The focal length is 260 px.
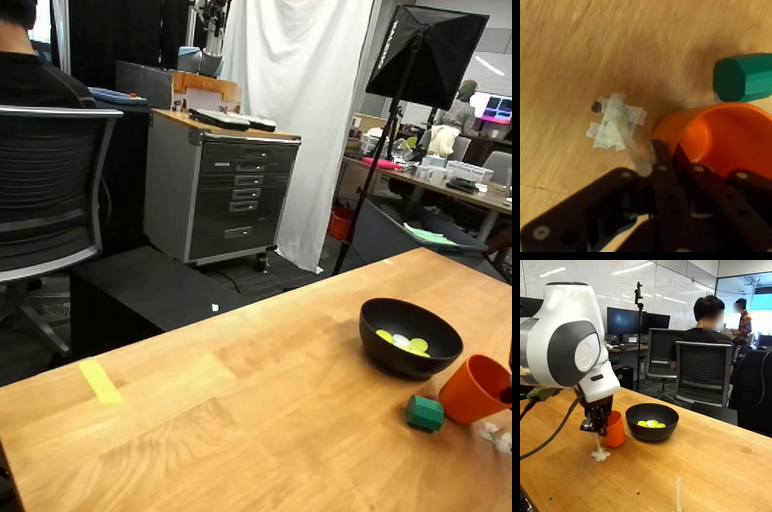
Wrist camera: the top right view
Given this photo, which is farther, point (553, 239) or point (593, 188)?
point (593, 188)

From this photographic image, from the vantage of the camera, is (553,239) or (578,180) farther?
(578,180)

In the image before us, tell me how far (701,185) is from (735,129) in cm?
11.0

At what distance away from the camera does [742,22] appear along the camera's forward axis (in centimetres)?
23.6

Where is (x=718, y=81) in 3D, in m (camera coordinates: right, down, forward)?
(0.064, -0.039, 0.238)

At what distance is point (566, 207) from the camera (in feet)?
0.311

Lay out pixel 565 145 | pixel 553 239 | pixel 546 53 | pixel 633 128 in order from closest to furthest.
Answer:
1. pixel 553 239
2. pixel 546 53
3. pixel 565 145
4. pixel 633 128

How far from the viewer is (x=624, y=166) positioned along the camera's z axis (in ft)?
0.763

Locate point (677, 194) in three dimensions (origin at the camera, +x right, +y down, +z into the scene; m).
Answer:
(0.012, 0.027, 0.101)

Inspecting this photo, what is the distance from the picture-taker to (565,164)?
20.8cm

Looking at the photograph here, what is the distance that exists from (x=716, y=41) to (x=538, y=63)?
150 millimetres

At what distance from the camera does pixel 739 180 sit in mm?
122

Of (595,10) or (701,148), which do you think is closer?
(595,10)

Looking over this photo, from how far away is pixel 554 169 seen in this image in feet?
0.671

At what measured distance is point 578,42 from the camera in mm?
183

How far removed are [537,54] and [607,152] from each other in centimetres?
9.7

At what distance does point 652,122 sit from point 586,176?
7.6cm

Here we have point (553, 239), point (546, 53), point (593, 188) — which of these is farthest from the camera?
point (546, 53)

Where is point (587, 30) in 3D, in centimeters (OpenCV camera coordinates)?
(-4.2, -6.9, 18.3)

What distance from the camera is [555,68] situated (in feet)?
0.596

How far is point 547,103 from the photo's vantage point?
0.187 metres

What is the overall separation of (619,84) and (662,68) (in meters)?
0.040

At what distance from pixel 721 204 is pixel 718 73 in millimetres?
162
